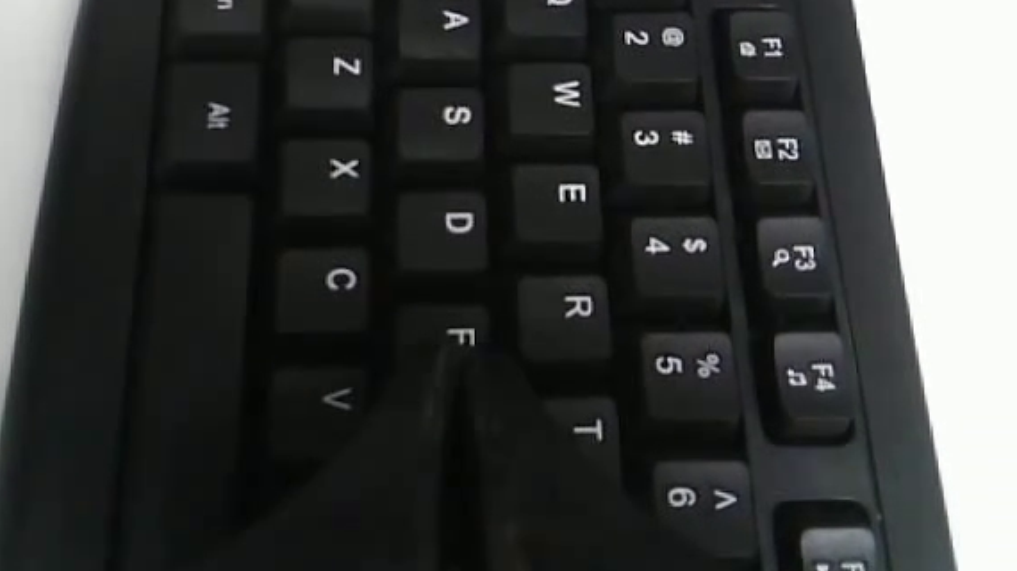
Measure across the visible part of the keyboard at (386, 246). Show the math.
Real size ≈ 14.4 cm
Edges: (34, 246), (894, 246)
Size in the image = 894 − 34 = 860 px
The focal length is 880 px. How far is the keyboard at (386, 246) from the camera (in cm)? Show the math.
Depth = focal length × real size / size in the image = 880 × 14.4 / 860 = 14.7 cm
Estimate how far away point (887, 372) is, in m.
0.141
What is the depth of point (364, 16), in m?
0.156
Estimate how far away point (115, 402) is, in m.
0.137
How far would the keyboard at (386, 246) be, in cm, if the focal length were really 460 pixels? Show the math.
Depth = focal length × real size / size in the image = 460 × 14.4 / 860 = 7.7 cm
